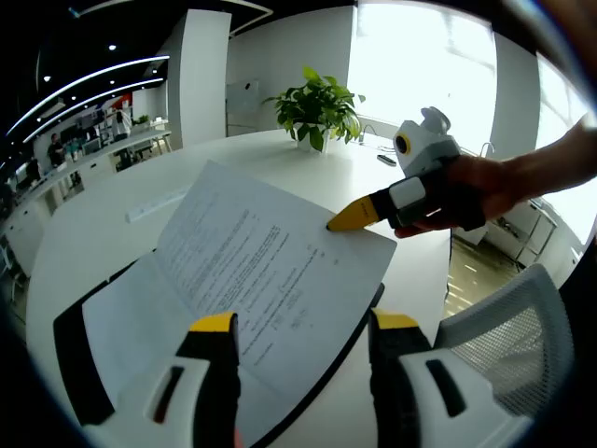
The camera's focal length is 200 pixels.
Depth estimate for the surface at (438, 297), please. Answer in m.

Approximately 0.228 meters

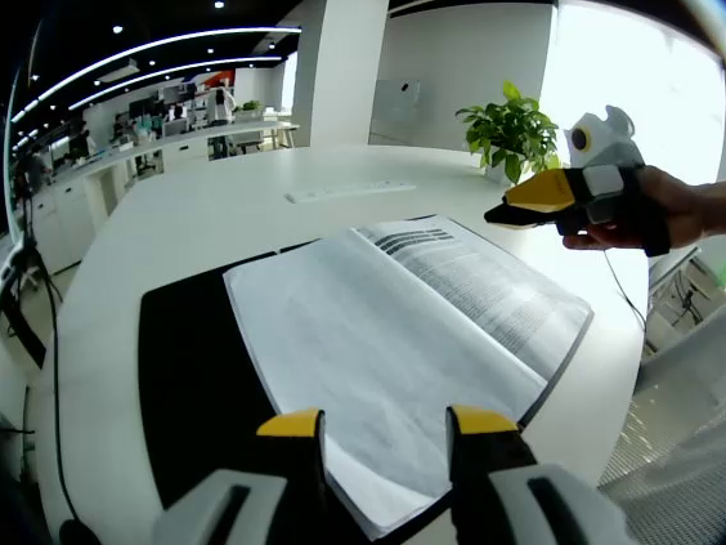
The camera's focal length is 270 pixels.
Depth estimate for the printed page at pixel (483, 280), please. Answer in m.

Approximately 0.295 meters

